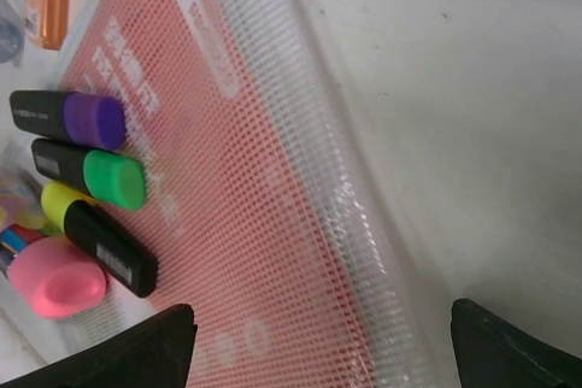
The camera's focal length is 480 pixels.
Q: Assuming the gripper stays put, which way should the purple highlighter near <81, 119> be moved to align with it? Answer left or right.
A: right
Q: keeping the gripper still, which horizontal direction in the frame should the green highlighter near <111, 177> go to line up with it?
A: right
